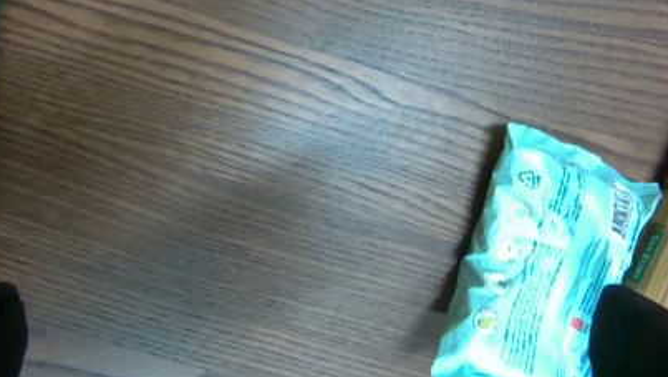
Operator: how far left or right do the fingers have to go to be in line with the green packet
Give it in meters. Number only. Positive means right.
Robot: +0.123
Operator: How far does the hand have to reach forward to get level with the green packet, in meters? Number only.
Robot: 0.135
